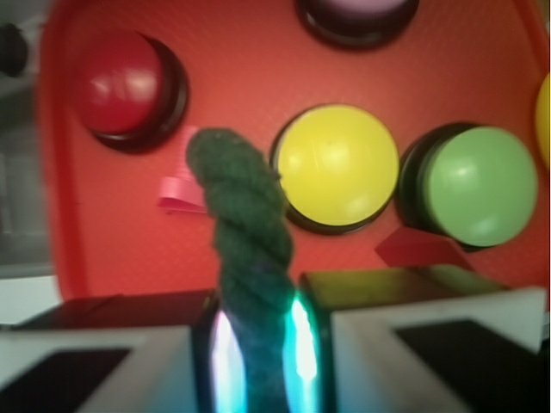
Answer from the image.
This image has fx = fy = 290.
Operator: Distance from camera: which is greater, the point at (x=532, y=231) or the point at (x=29, y=141)?
Options: the point at (x=29, y=141) | the point at (x=532, y=231)
Robot: the point at (x=29, y=141)
Operator: How far is the point at (x=332, y=209) away from the point at (x=128, y=219)?
Options: 15.2 cm | 23.1 cm | 35.1 cm
Robot: 15.2 cm
Operator: whats closer to the camera the point at (x=199, y=234) or the point at (x=332, y=209)
Options: the point at (x=332, y=209) | the point at (x=199, y=234)
Robot: the point at (x=332, y=209)
Operator: I'd like to know the distance between the point at (x=300, y=104) and the point at (x=532, y=231).
Options: 105.2 cm | 34.1 cm | 59.9 cm | 19.4 cm
Robot: 19.4 cm
Operator: Find the depth of the point at (x=70, y=202).
Options: 21.6 cm | 59.2 cm | 35.7 cm
Robot: 21.6 cm
